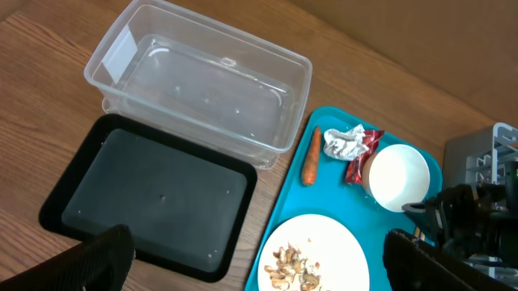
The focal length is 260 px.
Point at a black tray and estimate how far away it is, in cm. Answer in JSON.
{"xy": [146, 181], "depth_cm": 42.6}
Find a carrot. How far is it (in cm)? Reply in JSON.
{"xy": [313, 152], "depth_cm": 49.1}
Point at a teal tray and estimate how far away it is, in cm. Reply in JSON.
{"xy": [338, 200], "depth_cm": 49.0}
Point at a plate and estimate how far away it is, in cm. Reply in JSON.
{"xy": [324, 241], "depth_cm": 45.3}
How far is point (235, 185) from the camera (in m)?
0.454
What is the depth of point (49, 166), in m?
0.401
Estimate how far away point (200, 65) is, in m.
0.519
